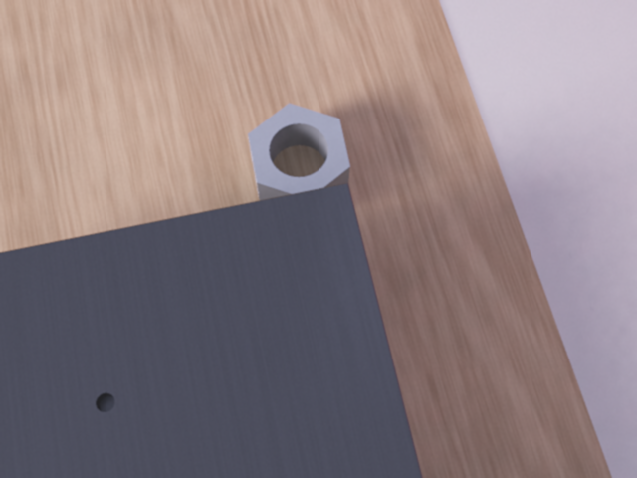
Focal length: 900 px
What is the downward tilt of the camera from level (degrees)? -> 70
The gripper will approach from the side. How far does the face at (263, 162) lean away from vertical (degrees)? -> 90
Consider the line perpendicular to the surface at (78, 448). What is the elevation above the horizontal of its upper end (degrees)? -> 90
